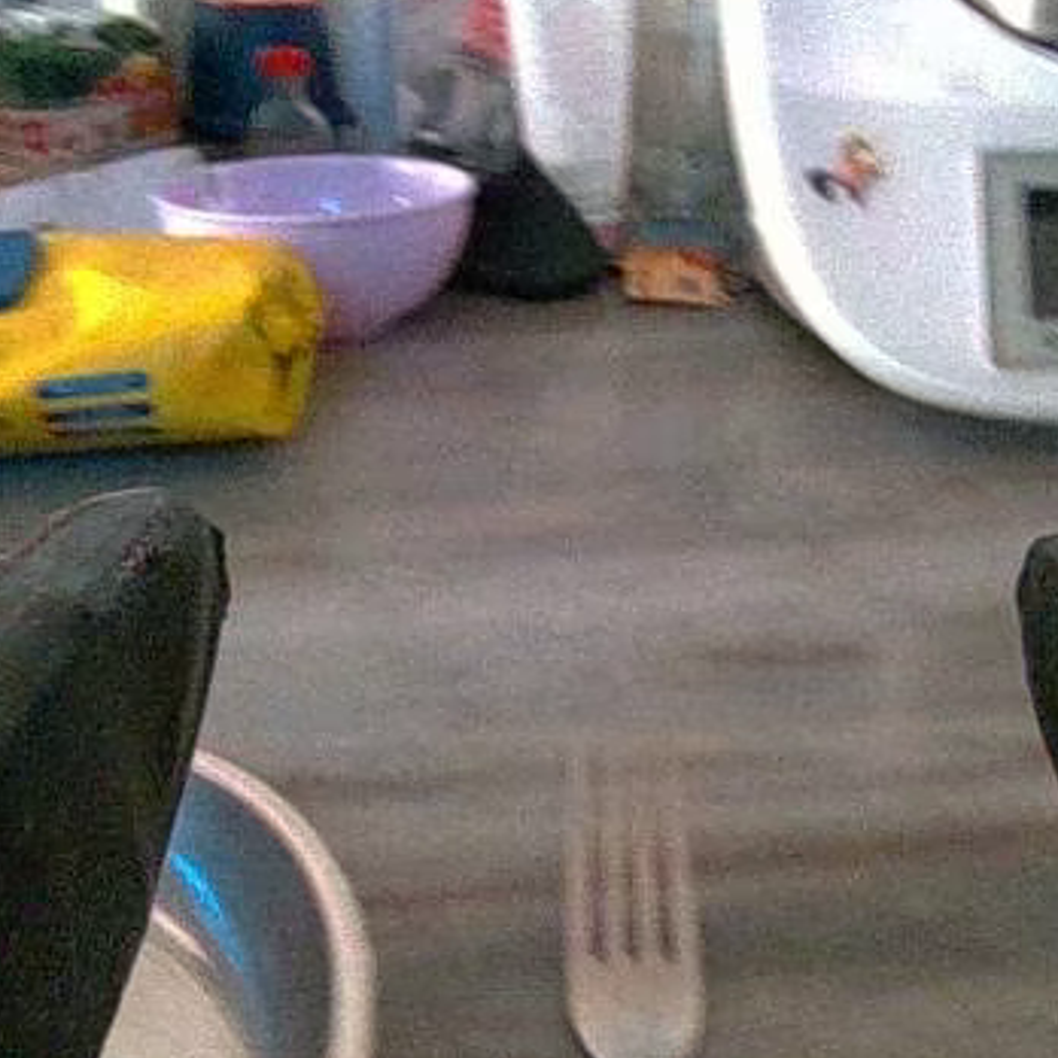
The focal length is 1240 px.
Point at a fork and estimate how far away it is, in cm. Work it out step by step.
Location: (636, 986)
Edge pixels: (563, 1000), (706, 1000)
Size in pixels = 706 − 563 = 143 px
Real size ≈ 2.4 cm
Depth = focal length × real size ÷ size in pixels = 1240 × 2.4 ÷ 143 = 20.8 cm
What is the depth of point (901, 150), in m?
0.421
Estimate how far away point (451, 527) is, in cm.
36.1
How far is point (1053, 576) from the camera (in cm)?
9.8
